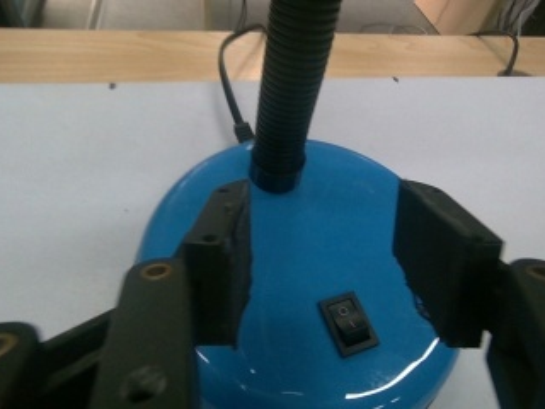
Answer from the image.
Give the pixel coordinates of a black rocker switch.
348,322
